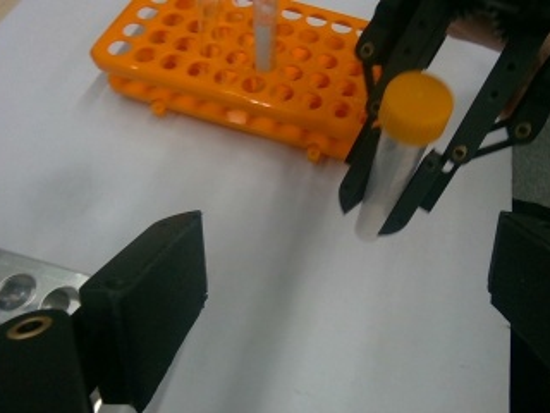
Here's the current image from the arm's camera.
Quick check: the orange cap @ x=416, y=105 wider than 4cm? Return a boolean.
False
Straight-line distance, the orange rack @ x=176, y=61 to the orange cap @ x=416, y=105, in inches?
Roughly 9.7in
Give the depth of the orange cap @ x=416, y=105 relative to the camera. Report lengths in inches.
Roughly 4.2in
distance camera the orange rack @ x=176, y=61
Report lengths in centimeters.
Roughly 29.3cm
